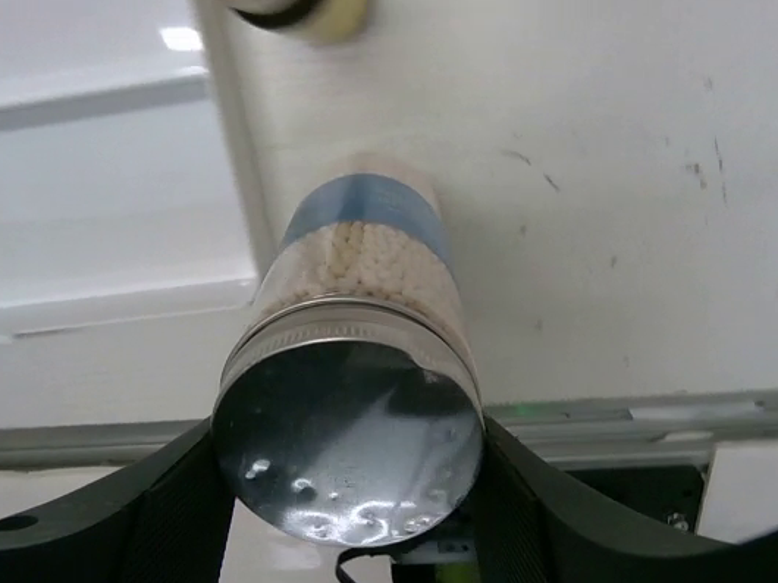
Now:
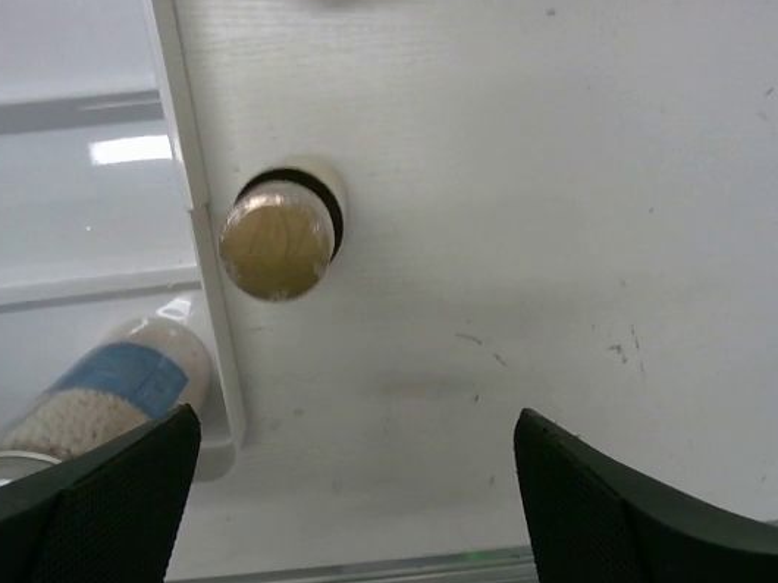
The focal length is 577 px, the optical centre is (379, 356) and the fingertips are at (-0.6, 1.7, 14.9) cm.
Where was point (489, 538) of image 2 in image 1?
[533, 392]
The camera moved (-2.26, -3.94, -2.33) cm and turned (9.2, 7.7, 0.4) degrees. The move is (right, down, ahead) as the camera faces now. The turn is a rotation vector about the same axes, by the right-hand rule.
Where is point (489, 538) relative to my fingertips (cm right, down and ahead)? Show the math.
In image 1: (533, 392)
Lens distortion: small
With the camera's turn undone = (533, 392) rotated by (-9.2, -7.7, -0.4) degrees = (455, 484)
Disparity in y = 484 − 538 = -54 px
Pixels from centre = 484 − 356 = 128 px
Depth = (focal length × move down − pixels from centre × move ahead) / disparity = (577 × (-3.94) − 128 × (-2.33)) / (-54) = (-2273.38 − (-298.24)) / (-54) = -1975.14 / (-54) = 36.6 cm
Right of the camera = (x − centre x) × depth / focal length = (489 − 379) × 36.6 / 577 = 7.0 cm
Down from the camera = (y − centre y) × depth / focal length = (538 − 356) × 36.6 / 577 = 11.5 cm
Offset = (right, down, depth) − fingertips = (7.0, 11.5, 36.6) − (-0.6, 1.7, 14.9) = (7.6, 9.8, 21.7) cm
Would closing now pinch that exact spot? no
